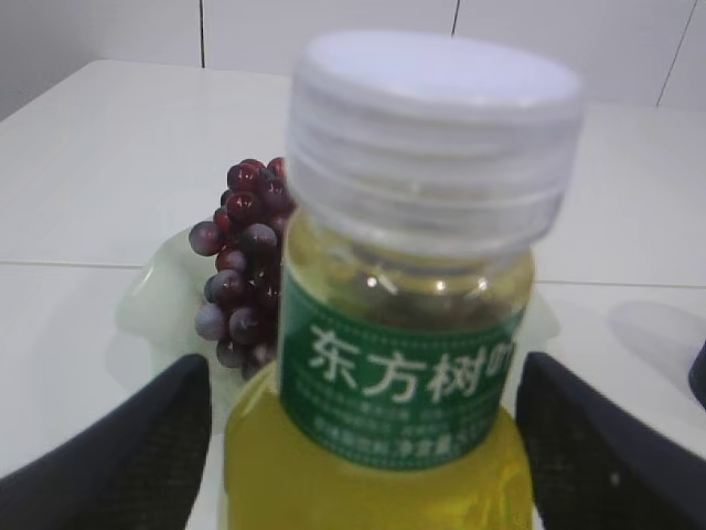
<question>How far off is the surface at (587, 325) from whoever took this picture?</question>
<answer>376 millimetres</answer>
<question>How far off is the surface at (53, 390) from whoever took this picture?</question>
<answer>279 millimetres</answer>
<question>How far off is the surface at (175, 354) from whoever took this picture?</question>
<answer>252 millimetres</answer>
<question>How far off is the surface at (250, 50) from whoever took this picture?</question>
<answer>856 millimetres</answer>
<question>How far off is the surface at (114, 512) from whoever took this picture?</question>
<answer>76 millimetres</answer>
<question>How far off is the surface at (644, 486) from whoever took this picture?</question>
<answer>71 millimetres</answer>
